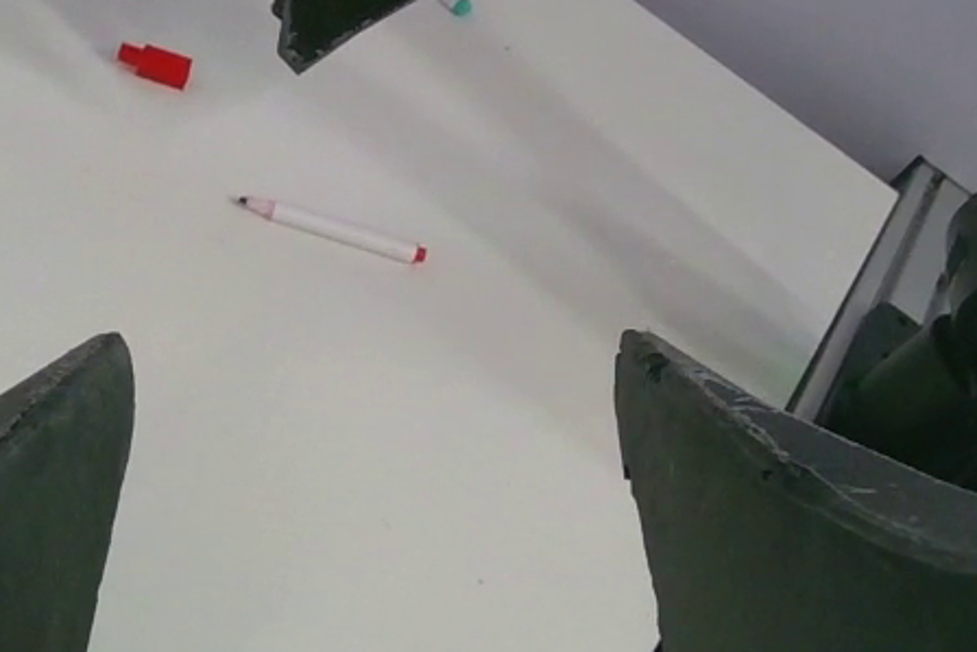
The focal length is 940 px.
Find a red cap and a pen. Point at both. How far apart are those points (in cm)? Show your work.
Red cap: pixel (158, 66), depth: about 44.5 cm
Pen: pixel (286, 214), depth: about 41.6 cm
Offset across the image: about 9.6 cm
Depth offset = 44.5 - 41.6 = 2.9 cm
Straight-line distance = sqrt(offset across the image^2 + depth offset^2) = sqrt(9.6^2 + 2.9^2) = 10.0 cm
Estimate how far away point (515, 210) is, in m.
0.479
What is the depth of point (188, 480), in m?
0.317
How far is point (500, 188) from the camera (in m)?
0.485
